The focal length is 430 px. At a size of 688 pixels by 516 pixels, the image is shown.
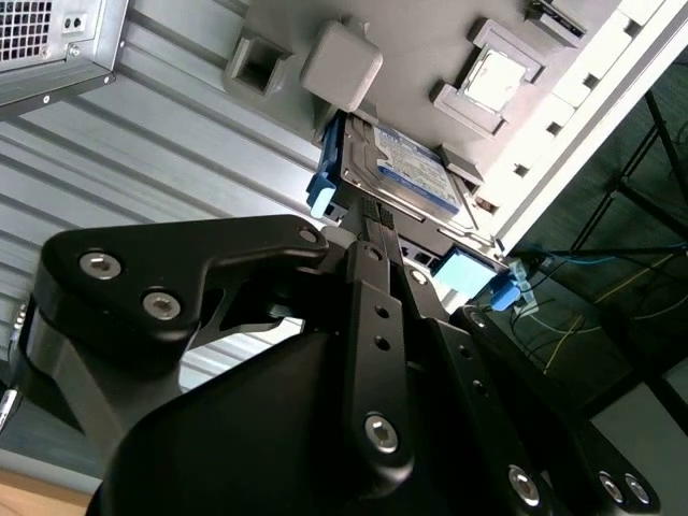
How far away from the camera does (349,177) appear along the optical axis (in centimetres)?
20.1

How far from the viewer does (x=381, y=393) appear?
0.238 ft

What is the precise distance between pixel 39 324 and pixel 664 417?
5.987 feet

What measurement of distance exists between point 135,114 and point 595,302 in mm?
1471

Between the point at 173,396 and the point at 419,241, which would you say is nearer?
the point at 173,396

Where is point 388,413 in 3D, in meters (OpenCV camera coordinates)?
(0.007, 0.026, 0.069)

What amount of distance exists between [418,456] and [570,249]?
1301 mm

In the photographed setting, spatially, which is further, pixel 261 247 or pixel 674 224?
pixel 674 224

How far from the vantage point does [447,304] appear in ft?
1.39

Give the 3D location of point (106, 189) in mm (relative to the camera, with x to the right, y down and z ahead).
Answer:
(-207, -58, 371)

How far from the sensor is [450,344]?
9.5 cm

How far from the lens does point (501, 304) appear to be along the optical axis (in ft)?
0.72

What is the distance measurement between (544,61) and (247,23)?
0.21 m

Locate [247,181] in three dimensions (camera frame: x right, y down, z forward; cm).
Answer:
(-8.1, -6.4, 36.4)

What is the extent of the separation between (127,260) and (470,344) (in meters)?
0.07

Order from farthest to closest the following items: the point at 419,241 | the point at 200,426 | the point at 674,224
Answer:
the point at 674,224 → the point at 419,241 → the point at 200,426

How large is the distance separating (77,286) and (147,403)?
0.071 ft

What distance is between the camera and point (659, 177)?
1.19 meters

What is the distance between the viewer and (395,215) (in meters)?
0.20

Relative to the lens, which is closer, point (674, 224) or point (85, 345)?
point (85, 345)

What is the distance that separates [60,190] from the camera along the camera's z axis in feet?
1.22

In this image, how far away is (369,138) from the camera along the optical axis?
10.52 inches

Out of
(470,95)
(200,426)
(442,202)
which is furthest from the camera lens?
(470,95)
